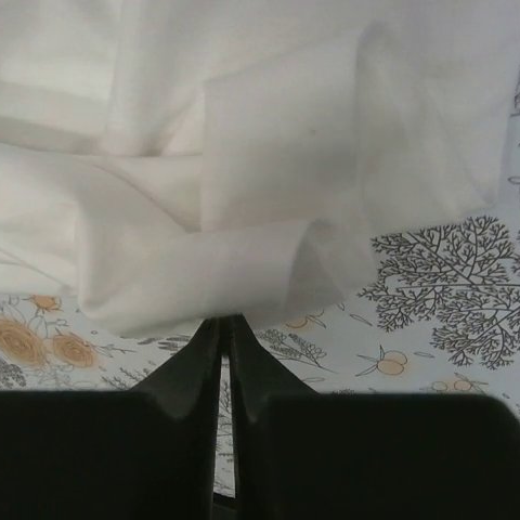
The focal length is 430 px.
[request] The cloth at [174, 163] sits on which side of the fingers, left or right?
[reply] Left.
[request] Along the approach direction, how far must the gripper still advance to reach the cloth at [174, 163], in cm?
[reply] Approximately 3.8 centimetres.
